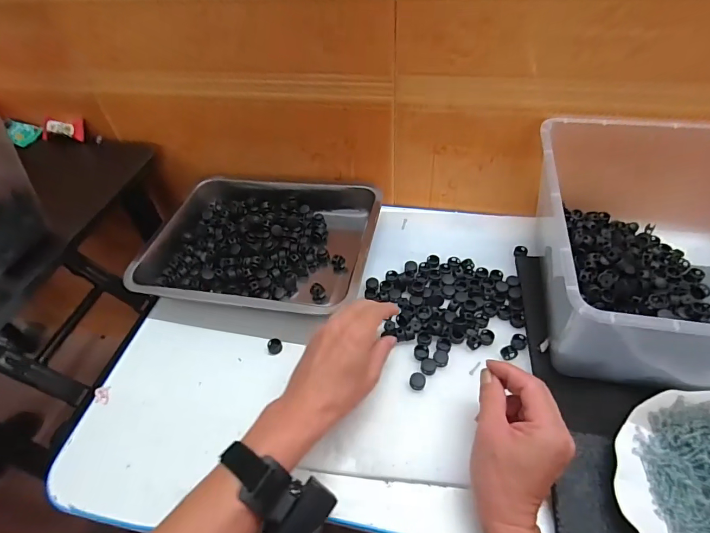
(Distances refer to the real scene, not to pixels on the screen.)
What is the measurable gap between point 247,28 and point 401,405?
48.6cm

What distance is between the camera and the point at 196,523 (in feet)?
0.971

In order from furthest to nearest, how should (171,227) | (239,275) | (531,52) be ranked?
(171,227) > (239,275) > (531,52)

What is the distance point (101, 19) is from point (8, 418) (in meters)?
1.061

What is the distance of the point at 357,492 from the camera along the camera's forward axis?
1.294 ft

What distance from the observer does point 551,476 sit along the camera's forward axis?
0.324m

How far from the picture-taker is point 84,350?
62.4 cm

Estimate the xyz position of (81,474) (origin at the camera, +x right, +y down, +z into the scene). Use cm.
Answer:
(-28.2, 21.4, 42.6)

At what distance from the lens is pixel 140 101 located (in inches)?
24.64

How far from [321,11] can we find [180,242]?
369mm

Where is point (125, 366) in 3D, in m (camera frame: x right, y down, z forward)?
(-0.279, 0.122, 0.502)

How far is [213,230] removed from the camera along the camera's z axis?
0.615m

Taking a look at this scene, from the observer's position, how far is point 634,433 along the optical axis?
1.228ft

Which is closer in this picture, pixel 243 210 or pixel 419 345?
pixel 419 345

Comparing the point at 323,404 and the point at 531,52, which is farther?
the point at 531,52

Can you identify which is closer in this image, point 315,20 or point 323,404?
point 323,404

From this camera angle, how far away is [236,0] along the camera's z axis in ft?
1.595

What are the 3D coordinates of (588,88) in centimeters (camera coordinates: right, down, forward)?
(27.3, -20.8, 48.3)

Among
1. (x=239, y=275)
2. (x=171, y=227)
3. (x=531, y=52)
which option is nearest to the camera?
(x=531, y=52)

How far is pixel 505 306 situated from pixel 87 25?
2.116ft

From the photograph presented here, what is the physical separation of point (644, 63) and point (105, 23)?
65.3cm

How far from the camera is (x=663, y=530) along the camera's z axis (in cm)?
33.4

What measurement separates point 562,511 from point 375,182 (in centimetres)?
46.9
